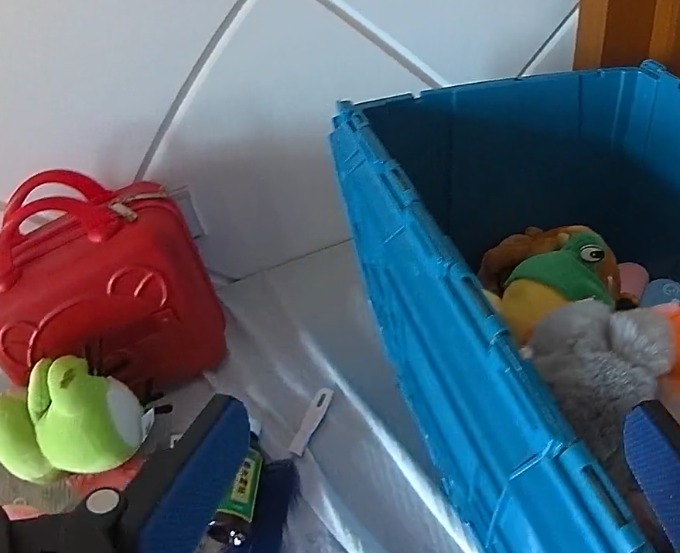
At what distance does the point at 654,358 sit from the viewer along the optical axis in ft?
0.643

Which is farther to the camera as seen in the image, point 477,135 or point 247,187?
point 247,187

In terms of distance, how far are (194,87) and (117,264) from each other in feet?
0.768

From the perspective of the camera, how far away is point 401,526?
0.430 m

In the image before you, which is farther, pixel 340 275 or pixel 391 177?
pixel 340 275

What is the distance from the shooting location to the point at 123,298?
1.563 ft

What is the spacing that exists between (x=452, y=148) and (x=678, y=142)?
277mm

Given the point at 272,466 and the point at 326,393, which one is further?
the point at 326,393

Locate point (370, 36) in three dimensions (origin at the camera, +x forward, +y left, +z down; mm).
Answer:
(571, -29, -314)

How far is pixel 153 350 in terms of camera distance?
1.729ft

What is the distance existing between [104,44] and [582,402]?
577mm

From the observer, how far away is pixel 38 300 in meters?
0.439

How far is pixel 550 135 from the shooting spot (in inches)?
19.69

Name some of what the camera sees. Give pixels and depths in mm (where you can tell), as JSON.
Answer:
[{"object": "lime-green frog plush", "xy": [63, 417], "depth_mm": 405}, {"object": "silvery cover", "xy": [357, 517], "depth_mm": 441}, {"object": "blue plastic crate", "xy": [496, 440], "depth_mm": 205}, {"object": "small green-labelled bottle", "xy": [240, 490]}, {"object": "red mini suitcase", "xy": [101, 277], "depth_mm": 458}]

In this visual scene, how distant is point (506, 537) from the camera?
22.0 centimetres

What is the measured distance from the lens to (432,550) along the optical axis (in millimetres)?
406

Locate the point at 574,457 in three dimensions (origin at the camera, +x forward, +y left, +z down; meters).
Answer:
(0.164, -0.091, 0.074)

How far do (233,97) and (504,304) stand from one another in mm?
410
